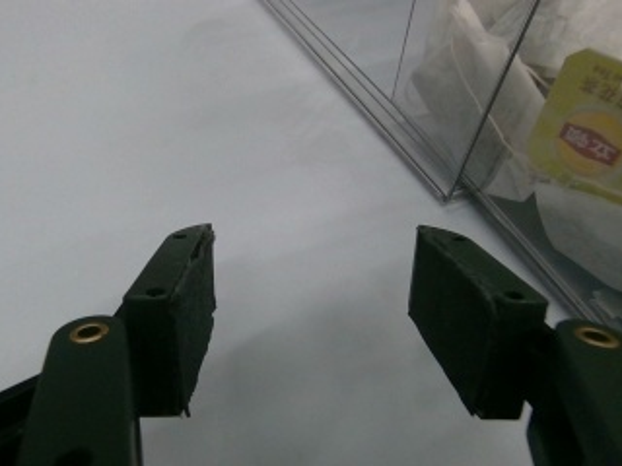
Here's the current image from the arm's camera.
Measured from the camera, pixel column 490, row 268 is 3.0 inches away.
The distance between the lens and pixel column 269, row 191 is 6.1 inches.
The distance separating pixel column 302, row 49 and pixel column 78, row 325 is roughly 7.5 inches.
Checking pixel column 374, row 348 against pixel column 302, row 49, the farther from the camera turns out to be pixel column 302, row 49.
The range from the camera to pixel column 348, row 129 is 7.0 inches.
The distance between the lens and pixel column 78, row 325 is 2.4 inches.
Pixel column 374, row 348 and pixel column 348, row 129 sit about 3.7 inches from each other.
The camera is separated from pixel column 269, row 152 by 6.6 inches.
